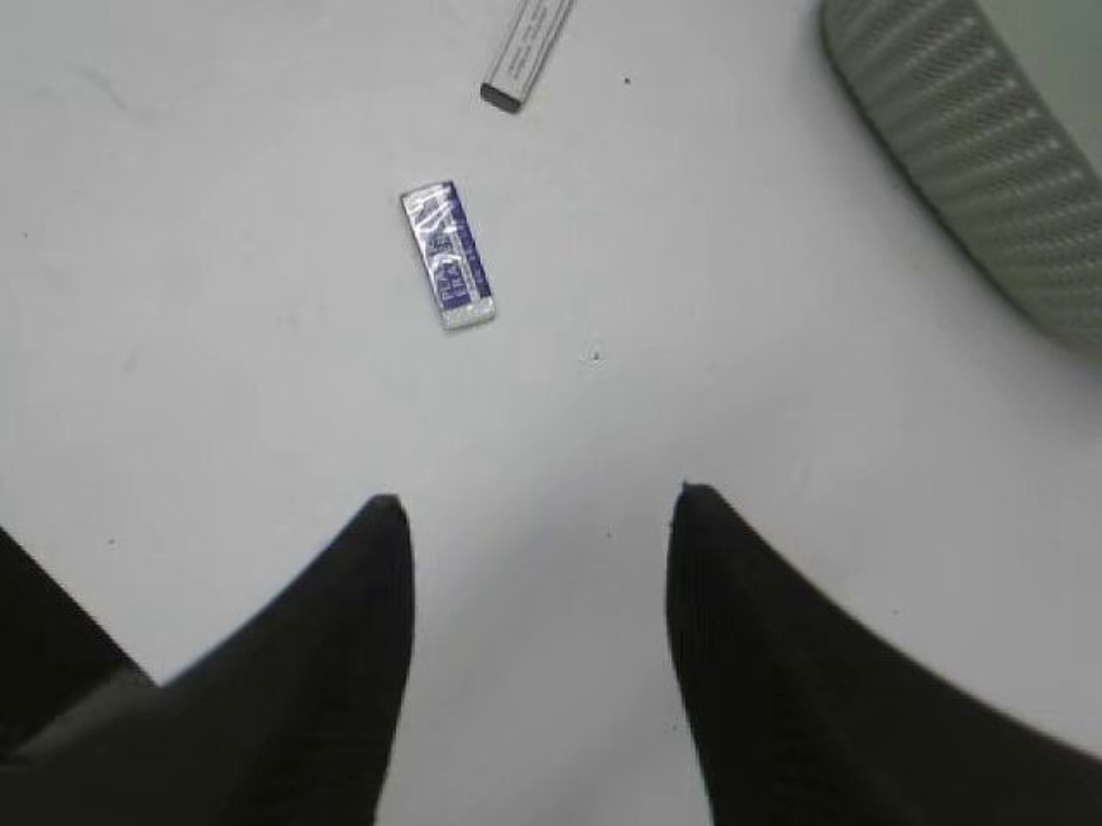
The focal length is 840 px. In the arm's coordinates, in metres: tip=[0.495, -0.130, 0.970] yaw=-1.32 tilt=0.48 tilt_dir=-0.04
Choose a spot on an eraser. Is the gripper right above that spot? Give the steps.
Eraser: pixel (450, 255)
Where the gripper would land: (460, 471)
Gap right in the image ≈ -0.004 m
Gap up in the image ≈ 0.074 m
Image right, in the arm's axes = (cos(yaw), sin(yaw)) = (cos(-1.32), sin(-1.32)) = (0.248, -0.969)
Image up, in the arm's axes = (-sin(yaw), cos(yaw)) = (0.969, 0.248)
Move = gap right × image right + gap up × image up = -0.004 × (0.248, -0.969) + 0.074 × (0.969, 0.248) = (0.071, 0.022) m
Target = tip + move = (0.495, -0.130) + (0.071, 0.022) = (0.566, -0.108) m
Length of the move = √(0.071² + 0.022²) = 0.074 m
Lined up (within 0.02 m)? 0.074 ≥ 0.02, so no
